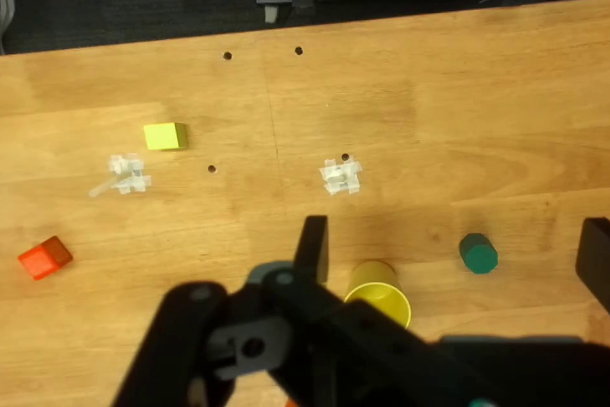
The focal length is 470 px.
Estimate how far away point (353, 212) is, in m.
0.575
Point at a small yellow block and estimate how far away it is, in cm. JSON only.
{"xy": [165, 136], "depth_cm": 52.0}
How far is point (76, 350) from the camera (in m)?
0.618
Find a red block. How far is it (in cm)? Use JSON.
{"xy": [43, 259], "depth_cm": 55.4}
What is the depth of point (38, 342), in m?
0.615
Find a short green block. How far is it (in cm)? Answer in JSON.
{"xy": [478, 257], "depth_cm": 54.9}
